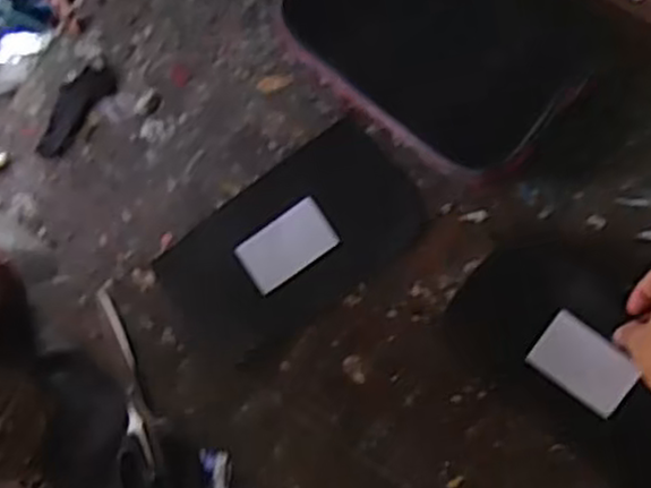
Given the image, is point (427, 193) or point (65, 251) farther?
point (65, 251)

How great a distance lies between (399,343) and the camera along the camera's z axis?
0.697 meters

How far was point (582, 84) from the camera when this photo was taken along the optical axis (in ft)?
2.147

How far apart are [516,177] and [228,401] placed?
0.314m

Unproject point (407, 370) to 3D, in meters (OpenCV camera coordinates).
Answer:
(0.070, 0.108, 0.694)

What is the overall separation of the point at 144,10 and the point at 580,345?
1.613 feet

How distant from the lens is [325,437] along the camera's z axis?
2.307ft

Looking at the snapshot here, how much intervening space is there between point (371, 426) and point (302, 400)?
0.210 feet

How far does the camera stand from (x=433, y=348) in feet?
2.262

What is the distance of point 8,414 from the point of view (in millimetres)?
743

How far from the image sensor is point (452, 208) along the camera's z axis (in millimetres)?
694

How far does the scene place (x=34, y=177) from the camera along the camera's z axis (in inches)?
30.99

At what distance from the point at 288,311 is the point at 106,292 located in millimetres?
170

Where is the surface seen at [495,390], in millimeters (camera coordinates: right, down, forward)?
(142, 122, 674)

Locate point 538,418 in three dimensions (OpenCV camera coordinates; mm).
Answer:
(175, 143, 663)

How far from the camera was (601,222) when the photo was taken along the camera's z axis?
2.173 feet

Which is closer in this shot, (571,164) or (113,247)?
(571,164)

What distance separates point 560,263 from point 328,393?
22.6cm

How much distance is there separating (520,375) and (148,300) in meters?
0.335

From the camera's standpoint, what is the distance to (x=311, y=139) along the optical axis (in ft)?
2.415

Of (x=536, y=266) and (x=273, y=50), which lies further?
(x=273, y=50)
